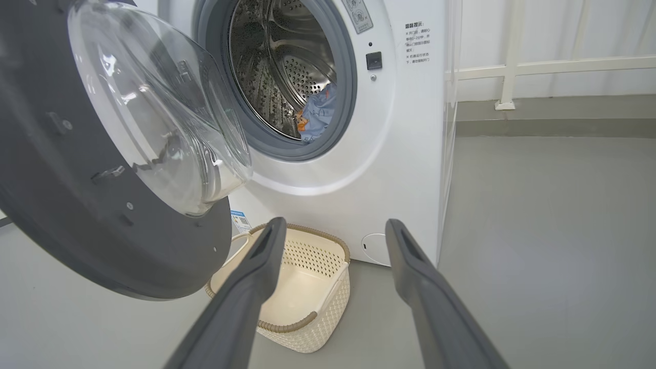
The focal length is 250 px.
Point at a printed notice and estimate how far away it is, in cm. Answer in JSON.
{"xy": [417, 32], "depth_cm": 29.8}
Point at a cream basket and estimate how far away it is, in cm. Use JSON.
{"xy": [318, 262], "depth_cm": 59.7}
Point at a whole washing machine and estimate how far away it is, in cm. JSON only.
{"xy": [351, 180], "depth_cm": 47.5}
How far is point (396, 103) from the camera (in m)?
0.360
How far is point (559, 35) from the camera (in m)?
0.800
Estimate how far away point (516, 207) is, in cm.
66.6
